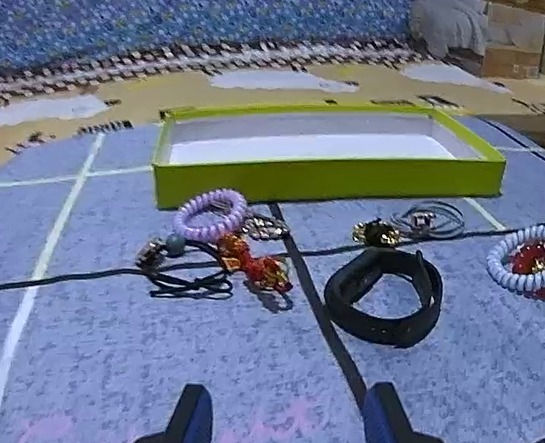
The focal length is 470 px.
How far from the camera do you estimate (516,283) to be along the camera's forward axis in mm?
240

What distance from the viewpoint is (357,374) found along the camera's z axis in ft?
0.62

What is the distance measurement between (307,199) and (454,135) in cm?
19.5

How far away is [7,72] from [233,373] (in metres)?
1.47

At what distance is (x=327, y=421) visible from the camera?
0.17m

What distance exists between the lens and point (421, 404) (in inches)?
6.85

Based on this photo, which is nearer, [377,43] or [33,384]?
[33,384]

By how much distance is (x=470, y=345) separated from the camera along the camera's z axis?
8.09 inches

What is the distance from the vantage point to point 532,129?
2.515 feet

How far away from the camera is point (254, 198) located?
0.34 metres

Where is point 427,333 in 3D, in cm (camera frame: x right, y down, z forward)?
(7.5, 5.3, 21.3)

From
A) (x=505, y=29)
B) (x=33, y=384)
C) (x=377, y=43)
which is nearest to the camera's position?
(x=33, y=384)

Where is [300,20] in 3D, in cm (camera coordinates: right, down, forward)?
(8.9, -68.6, 149.2)

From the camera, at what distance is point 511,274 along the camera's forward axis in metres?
0.24

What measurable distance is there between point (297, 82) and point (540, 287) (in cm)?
92.5

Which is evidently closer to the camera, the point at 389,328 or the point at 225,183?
the point at 389,328

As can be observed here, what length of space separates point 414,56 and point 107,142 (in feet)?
4.19

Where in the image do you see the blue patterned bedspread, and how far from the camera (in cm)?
(139,361), 19.9 cm
